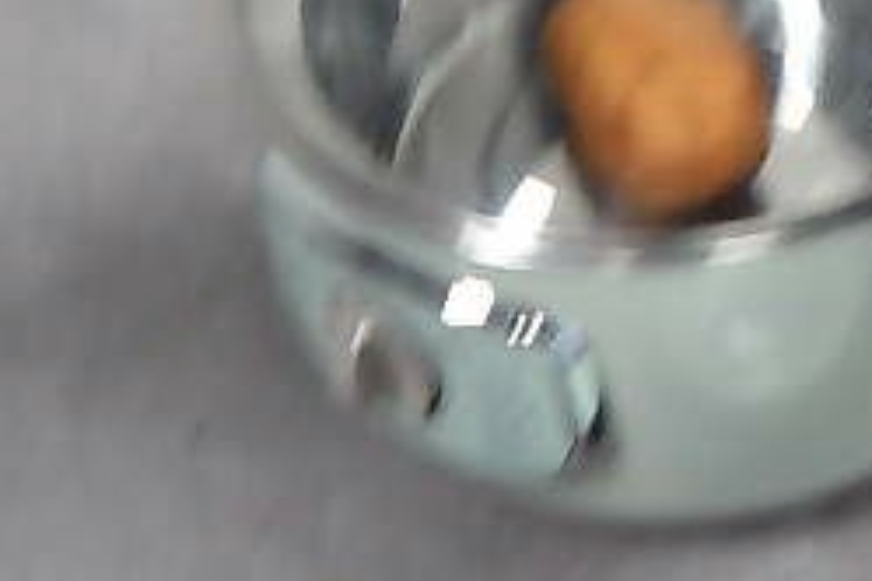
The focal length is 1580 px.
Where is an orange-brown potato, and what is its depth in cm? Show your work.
Pixel: (656, 71)
Edge pixels: (568, 117), (759, 61)
Size in the image = √((759 - 568)² + (117 - 61)²) = 199 px
Actual size ≈ 6.0 cm
Depth = focal length · actual size / size in the image = 1580 · 6.0 / 199 = 47.6 cm
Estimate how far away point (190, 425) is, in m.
0.52
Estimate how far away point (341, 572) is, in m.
0.48
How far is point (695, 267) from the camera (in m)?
0.37
